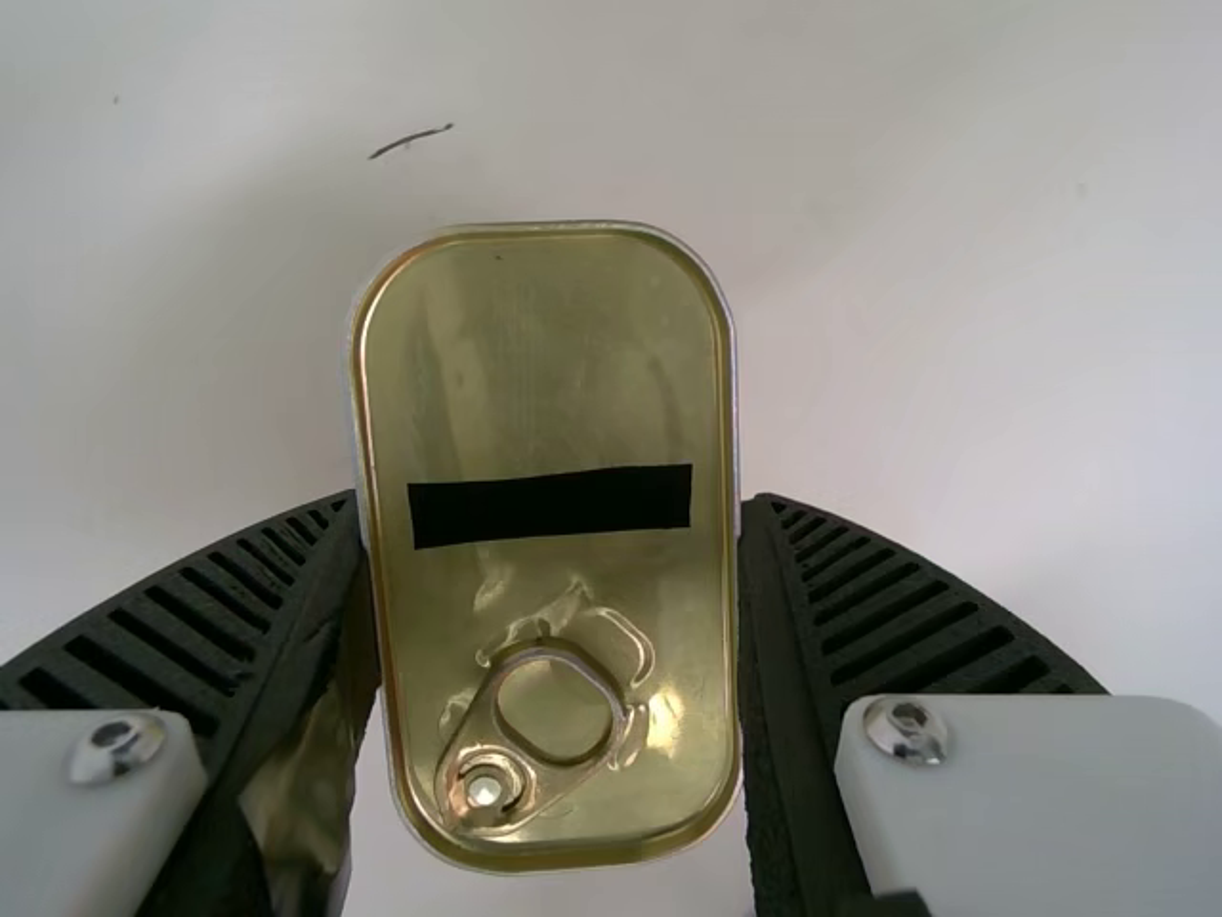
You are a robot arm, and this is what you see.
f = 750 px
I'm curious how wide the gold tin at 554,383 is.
about 5.6 cm
